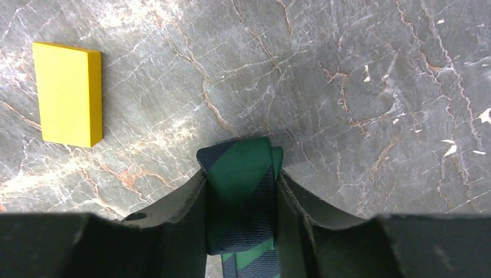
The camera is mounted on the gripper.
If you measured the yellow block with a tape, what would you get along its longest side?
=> 0.05 metres
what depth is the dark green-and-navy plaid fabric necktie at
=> 0.12 metres
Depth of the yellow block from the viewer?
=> 0.12 metres
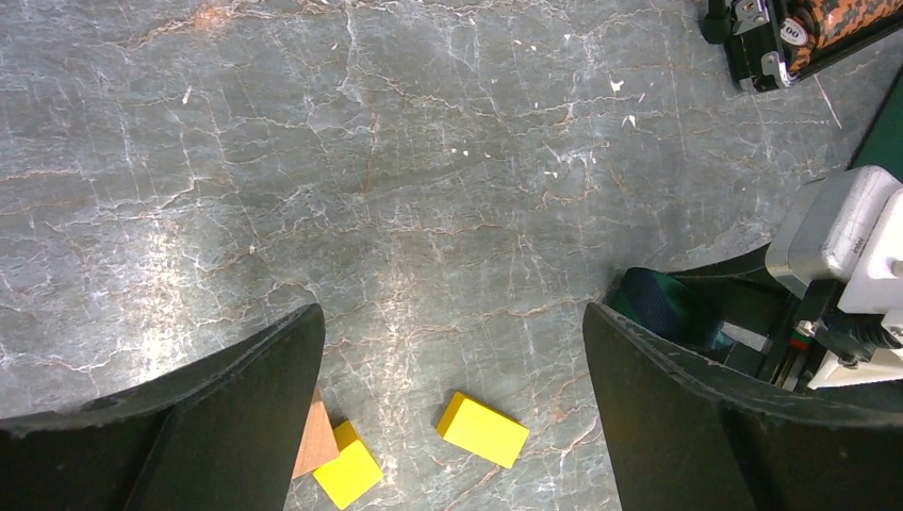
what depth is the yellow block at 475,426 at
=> 0.26 metres
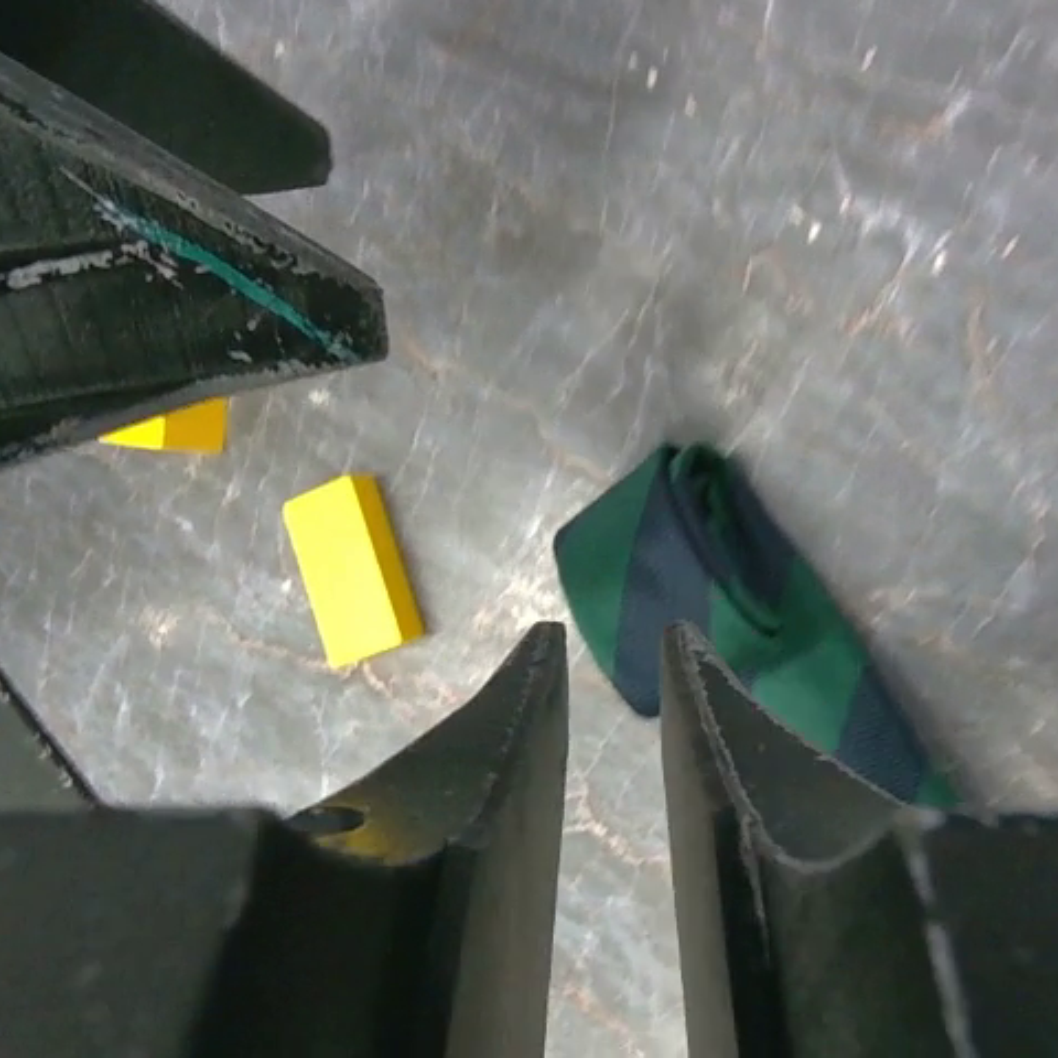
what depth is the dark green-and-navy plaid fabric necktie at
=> 0.21 metres
